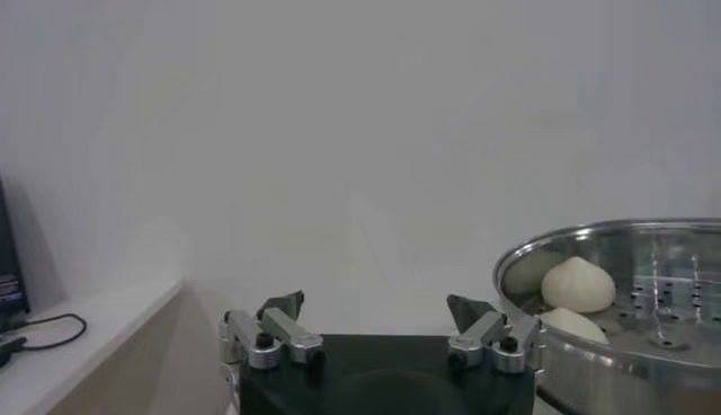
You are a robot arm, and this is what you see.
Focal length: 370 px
Quick one: depth of the spot at x=267, y=135?
A) 14 centimetres
B) 6 centimetres
C) 29 centimetres
D) 62 centimetres

D

Tell me the distance from the camera to the spot at x=156, y=328.
A) 116 centimetres
B) 69 centimetres

B

The spot at x=346, y=273 is how far from the camera?
A) 31 centimetres
B) 67 centimetres

B

Depth reading at the spot at x=415, y=301?
A) 68 centimetres
B) 34 centimetres

A

Report the depth value at the spot at x=42, y=211.
A) 22 centimetres
B) 37 centimetres
C) 63 centimetres
D) 109 centimetres

C

How far away from the viewer does the spot at x=71, y=257 sit?
A) 65 centimetres
B) 128 centimetres

A

Kindly provide the distance between the spot at x=71, y=257 and the spot at x=267, y=135.
A) 87 centimetres
B) 182 centimetres
C) 42 centimetres

C

Where along the depth axis is the spot at x=239, y=38, counting from the camera?
A) 14 centimetres
B) 120 centimetres
C) 29 centimetres
D) 59 centimetres

D

